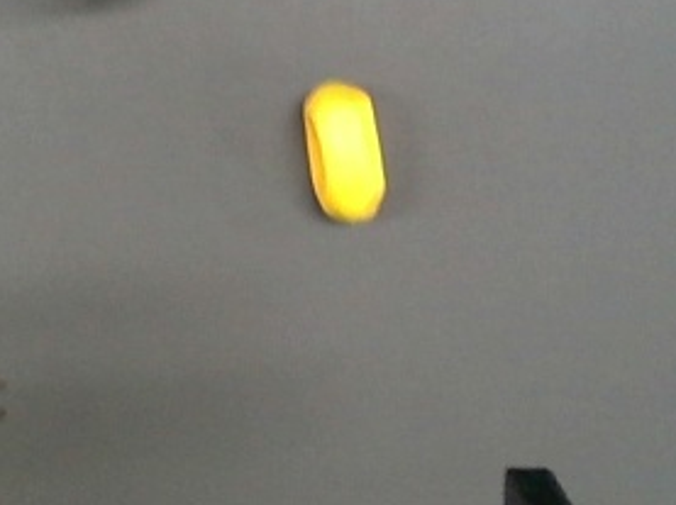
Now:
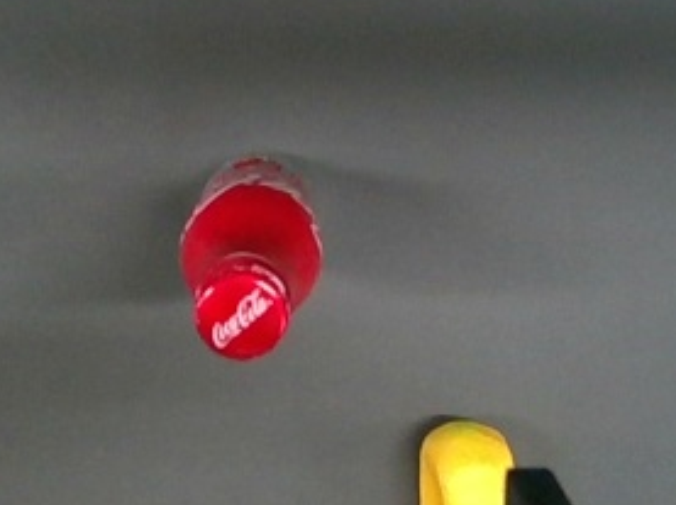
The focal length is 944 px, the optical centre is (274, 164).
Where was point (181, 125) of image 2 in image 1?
out of view
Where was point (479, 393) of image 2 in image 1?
[347, 66]
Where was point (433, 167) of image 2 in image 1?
out of view
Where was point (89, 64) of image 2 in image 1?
out of view
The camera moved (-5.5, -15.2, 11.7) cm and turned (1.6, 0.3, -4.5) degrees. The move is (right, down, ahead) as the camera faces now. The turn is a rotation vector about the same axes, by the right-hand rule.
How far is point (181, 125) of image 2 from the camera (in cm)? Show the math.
Same point in image 1: out of view, so can't triangulate
Depth by eye ~ 44.3 cm
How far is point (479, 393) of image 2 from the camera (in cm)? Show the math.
Same point in image 1: (347, 66)
Lens distortion: small
Without the rotation = (347, 66) rotated by (-1.6, -0.3, 4.5) degrees = (348, 98)
Shift in y = 98 - 393 = -295 px
Pixels from centre = 98 - 164 = -66 px
Depth = (focal length * move down - pixels from centre * move ahead) / shift = (944 * (-15.2) - (-66) * 11.7) / (-295) = (-14348.8 - (-772.2)) / (-295) = -13576.6 / (-295) = 46.0 cm
